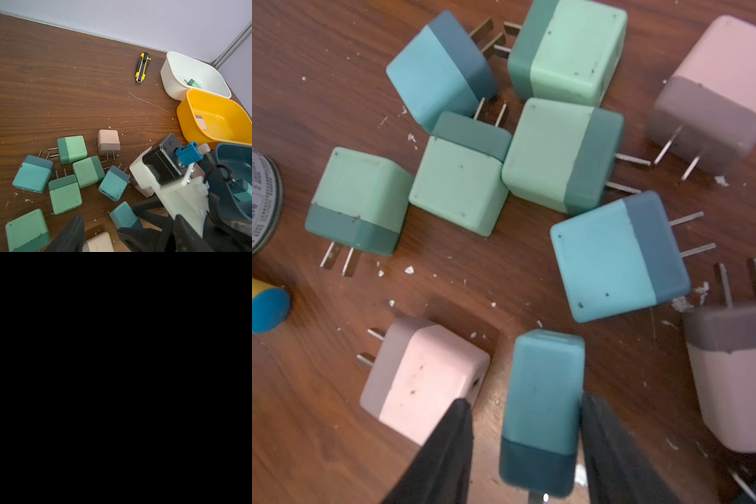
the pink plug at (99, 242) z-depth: 7.3 inches
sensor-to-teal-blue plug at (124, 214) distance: 8.1 inches
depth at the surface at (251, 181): 15.5 inches
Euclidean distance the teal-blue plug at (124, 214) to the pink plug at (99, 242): 1.8 inches
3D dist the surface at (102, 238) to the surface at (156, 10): 25.4 inches
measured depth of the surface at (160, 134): 14.7 inches
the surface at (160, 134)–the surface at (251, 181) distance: 11.7 inches
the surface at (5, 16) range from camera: 16.0 inches
